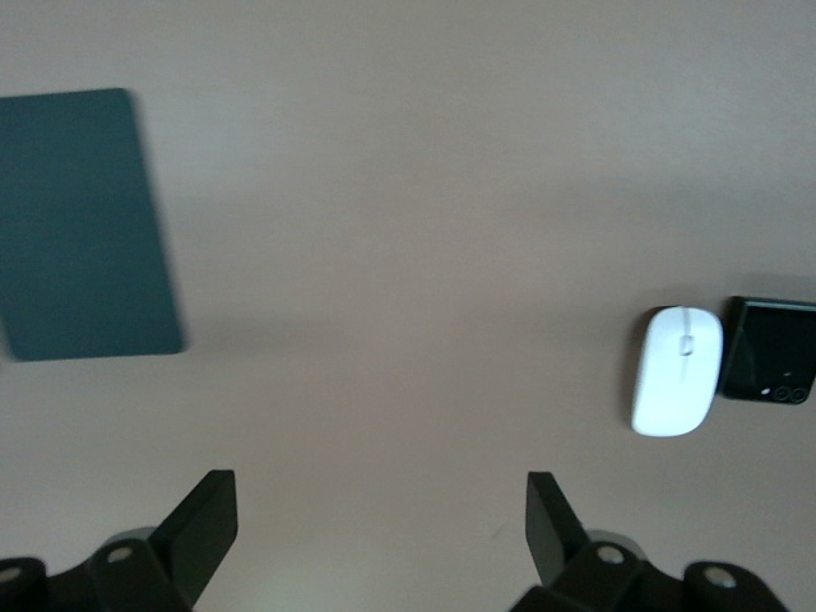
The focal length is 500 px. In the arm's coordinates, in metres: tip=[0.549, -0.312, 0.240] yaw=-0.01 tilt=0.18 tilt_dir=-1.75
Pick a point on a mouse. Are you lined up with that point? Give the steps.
Mouse: pixel (678, 372)
Spot straight below the gripper: (407, 310)
Error right in the image ≈ 0.212 m
Error up in the image ≈ -0.046 m
Image right, in the arm's axes = (cos(yaw), sin(yaw)) = (cos(-0.01), sin(-0.01)) = (1.000, -0.010)
Image up, in the arm's axes = (-sin(yaw), cos(yaw)) = (0.010, 1.000)
Move = error right × image right + error up × image up = 0.212 × (1.000, -0.010) + (-0.046) × (0.010, 1.000) = (0.212, -0.048) m
Goal = tip + move = (0.549, -0.312) + (0.212, -0.048) = (0.761, -0.360) m
Distance to move = √(0.212² + (-0.048)²) = 0.217 m
Lined up (within 0.02 m)? 0.217 ≥ 0.02, so no
